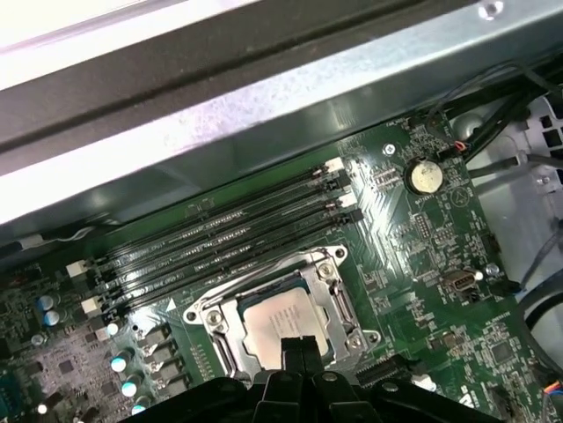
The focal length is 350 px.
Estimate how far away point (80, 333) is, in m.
0.20
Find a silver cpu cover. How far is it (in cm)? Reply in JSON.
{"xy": [294, 297], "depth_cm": 19.9}
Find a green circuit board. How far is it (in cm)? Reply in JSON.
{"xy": [413, 238], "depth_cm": 21.5}
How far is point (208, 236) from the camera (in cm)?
20.1
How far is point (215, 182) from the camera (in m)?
0.19
